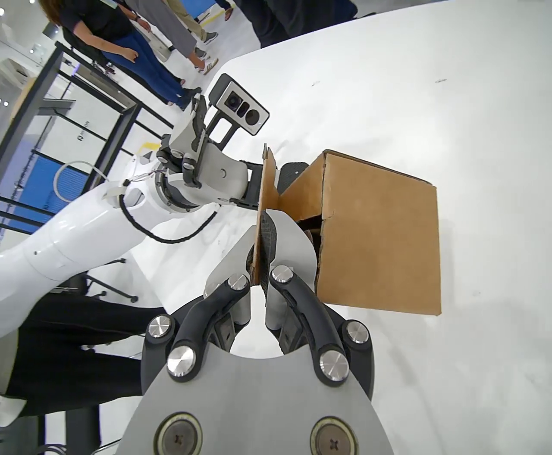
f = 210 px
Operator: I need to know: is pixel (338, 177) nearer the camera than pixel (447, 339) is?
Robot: Yes.
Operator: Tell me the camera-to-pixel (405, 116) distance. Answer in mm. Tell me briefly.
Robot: The camera is 225 millimetres from pixel (405, 116).
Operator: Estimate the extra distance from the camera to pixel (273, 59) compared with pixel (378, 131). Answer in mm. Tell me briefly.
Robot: Pixel (273, 59) sits 200 millimetres further back.
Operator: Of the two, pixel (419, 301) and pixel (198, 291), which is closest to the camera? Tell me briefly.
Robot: Pixel (419, 301), by the look of it.
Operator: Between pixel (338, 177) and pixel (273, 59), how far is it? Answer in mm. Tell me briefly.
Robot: Roughly 464 millimetres.
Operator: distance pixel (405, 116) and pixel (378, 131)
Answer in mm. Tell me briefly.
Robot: Around 31 millimetres, point to point.
